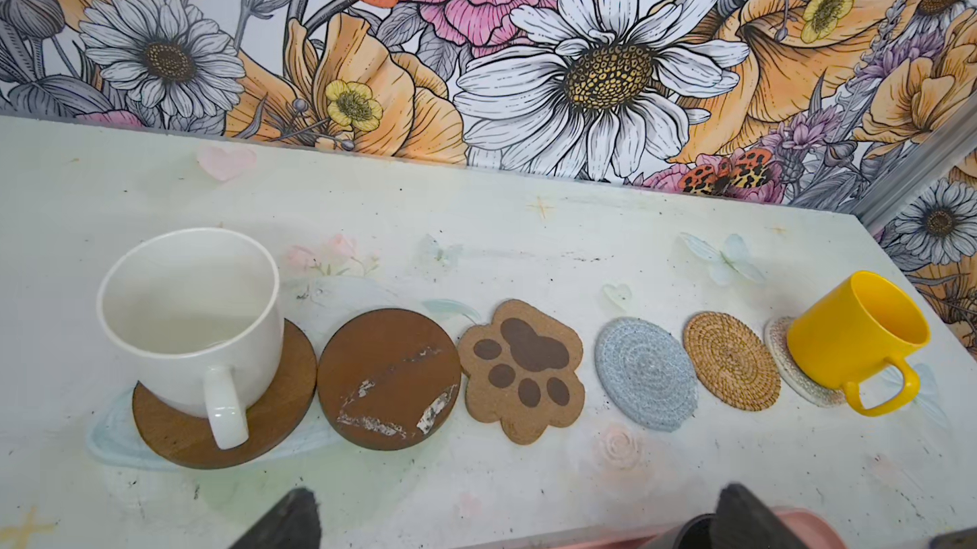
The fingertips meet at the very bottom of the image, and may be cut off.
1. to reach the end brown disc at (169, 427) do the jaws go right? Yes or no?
No.
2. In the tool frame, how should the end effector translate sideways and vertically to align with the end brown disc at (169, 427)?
Left: 22.0 cm; down: 13.3 cm.
